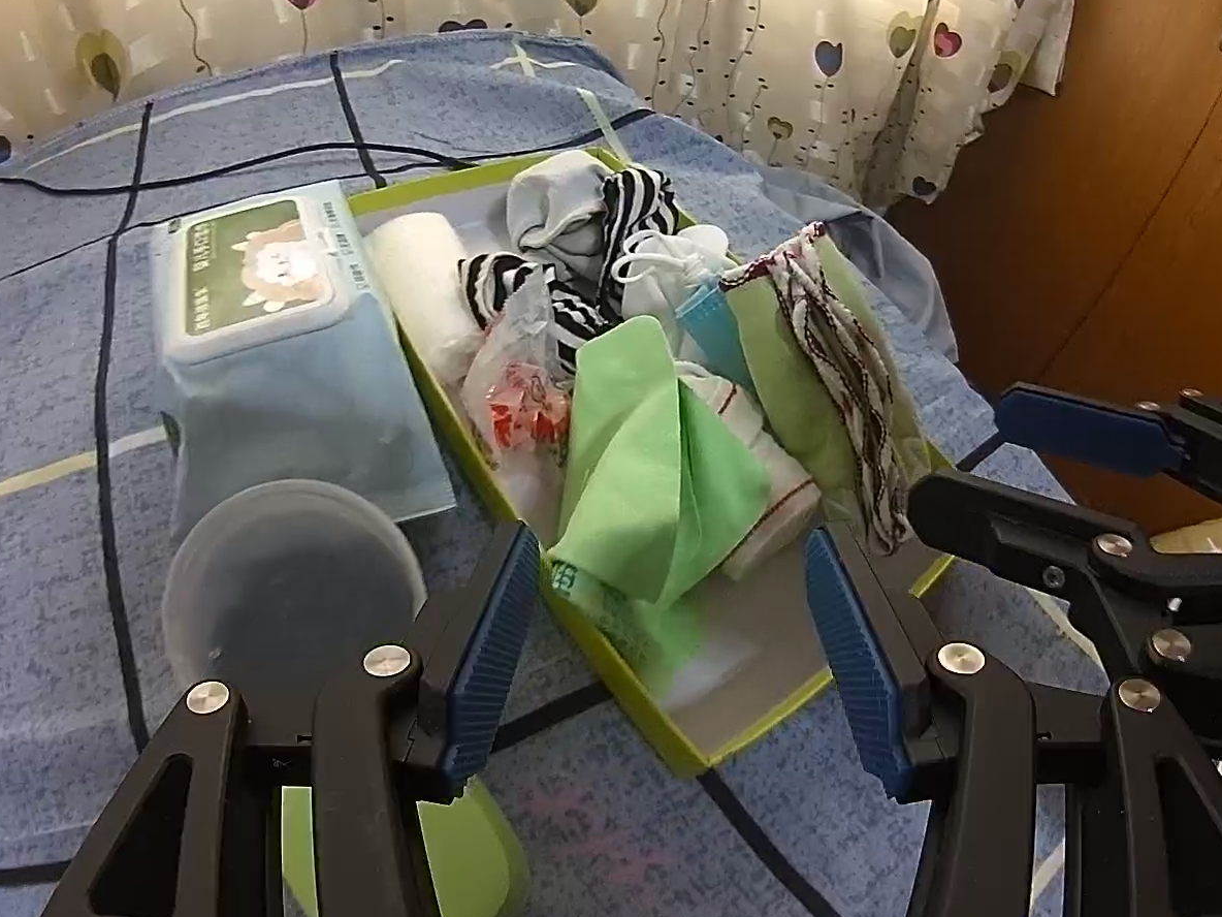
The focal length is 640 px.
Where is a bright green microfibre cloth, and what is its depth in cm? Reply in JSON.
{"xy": [662, 491], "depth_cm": 17.7}
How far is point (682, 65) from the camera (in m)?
0.678
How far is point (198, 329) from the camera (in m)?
0.154
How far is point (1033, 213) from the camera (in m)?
0.843
